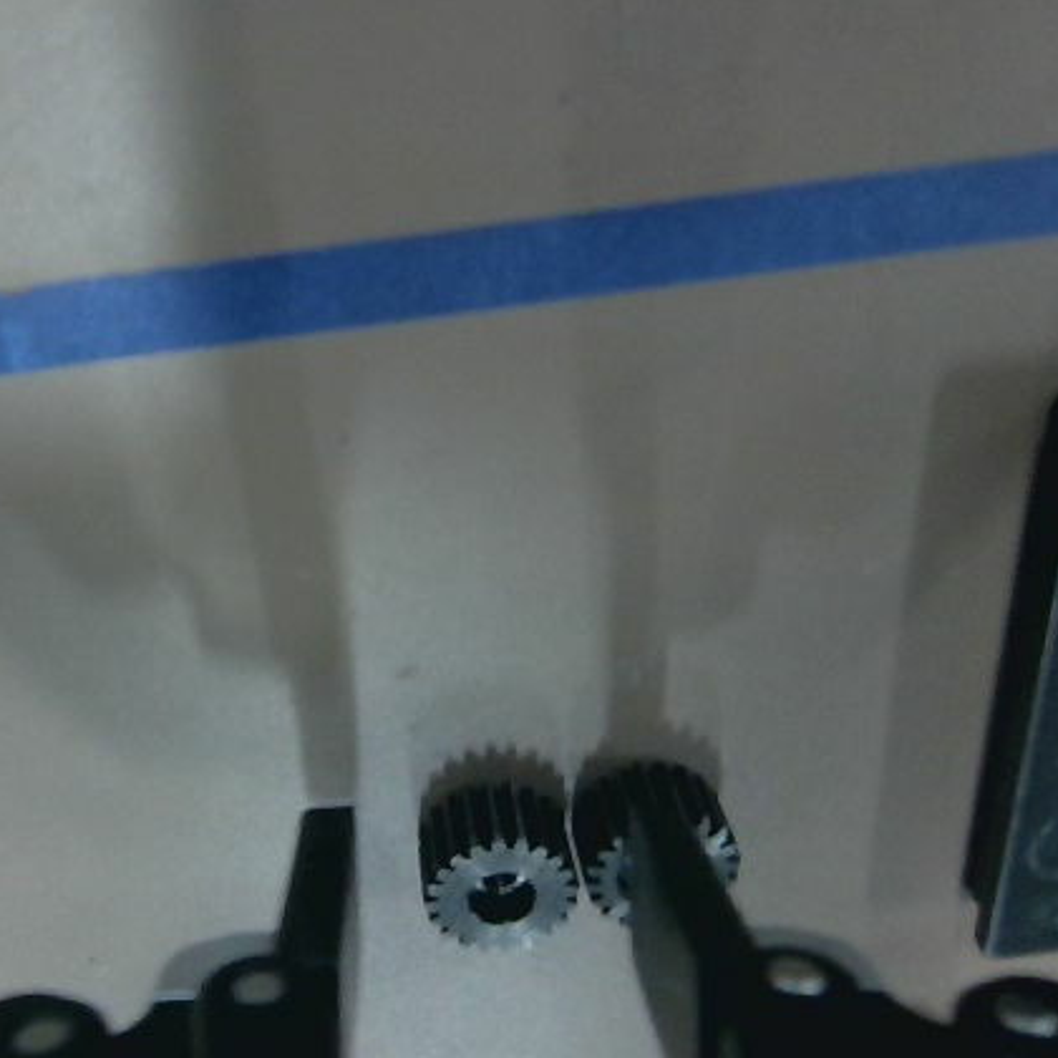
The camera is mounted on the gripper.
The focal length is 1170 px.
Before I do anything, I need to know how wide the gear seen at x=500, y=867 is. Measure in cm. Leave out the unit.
2.0
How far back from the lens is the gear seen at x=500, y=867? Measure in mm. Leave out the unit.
157
